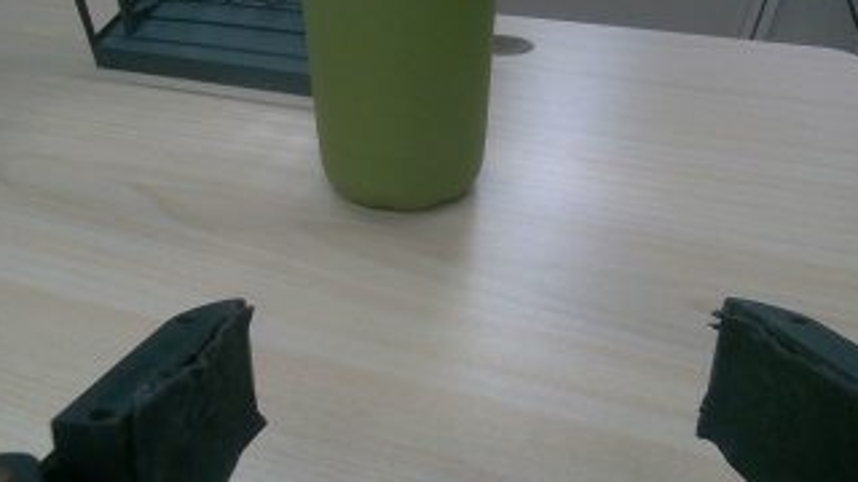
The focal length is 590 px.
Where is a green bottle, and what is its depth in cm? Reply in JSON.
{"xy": [395, 20], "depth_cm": 18.8}
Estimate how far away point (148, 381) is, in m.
0.067
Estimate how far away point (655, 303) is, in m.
0.196
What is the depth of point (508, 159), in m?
0.276
